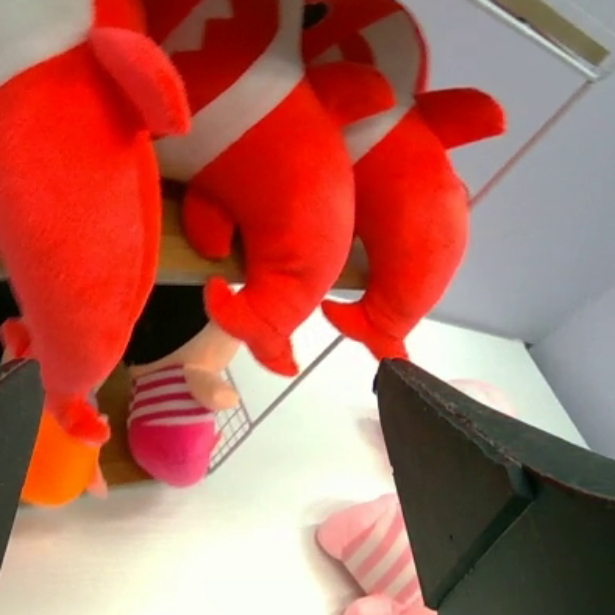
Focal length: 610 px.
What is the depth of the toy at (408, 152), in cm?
33.3
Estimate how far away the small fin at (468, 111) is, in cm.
29.7
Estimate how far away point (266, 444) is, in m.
0.59
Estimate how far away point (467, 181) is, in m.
0.72
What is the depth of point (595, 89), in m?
0.66
